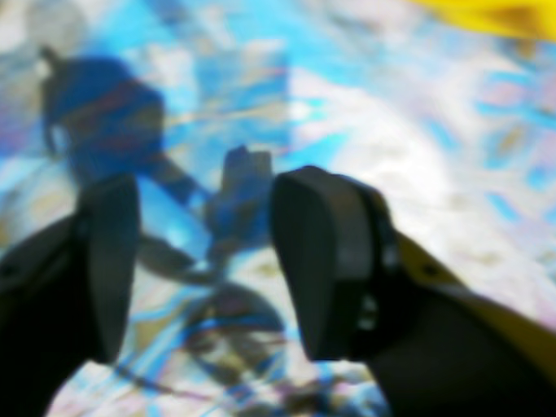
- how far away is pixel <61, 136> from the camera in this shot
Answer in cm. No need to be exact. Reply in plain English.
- The camera sees pixel <61, 136> at a depth of 15 centimeters.
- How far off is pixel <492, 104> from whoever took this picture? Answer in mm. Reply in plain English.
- The estimated depth of pixel <492, 104> from the camera is 169 millimeters.
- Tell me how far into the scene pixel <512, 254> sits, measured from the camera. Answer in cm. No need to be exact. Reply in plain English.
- The distance from the camera to pixel <512, 254> is 19 centimeters.
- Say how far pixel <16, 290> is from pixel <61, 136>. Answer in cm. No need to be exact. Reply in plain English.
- A string stretched from pixel <16, 290> to pixel <61, 136> would measure 10 centimeters.
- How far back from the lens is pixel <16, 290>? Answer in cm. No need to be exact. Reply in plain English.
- The distance from the camera to pixel <16, 290> is 7 centimeters.
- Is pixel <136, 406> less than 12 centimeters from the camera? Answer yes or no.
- No
